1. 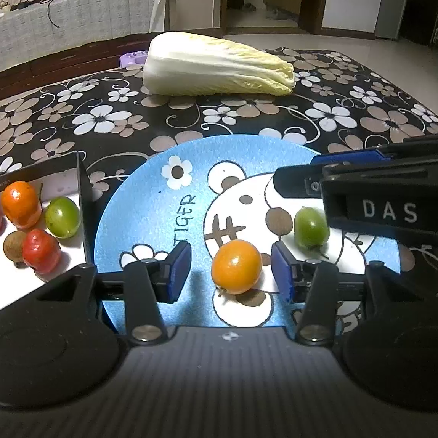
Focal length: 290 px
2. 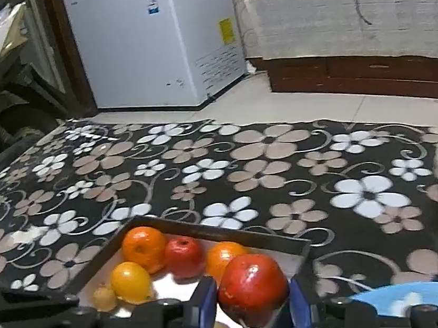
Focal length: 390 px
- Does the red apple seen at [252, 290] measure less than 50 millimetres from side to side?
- Yes
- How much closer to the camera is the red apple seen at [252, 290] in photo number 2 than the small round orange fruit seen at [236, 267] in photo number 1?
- 28 millimetres
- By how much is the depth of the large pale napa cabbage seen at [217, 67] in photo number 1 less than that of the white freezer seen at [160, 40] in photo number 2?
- 1482 millimetres
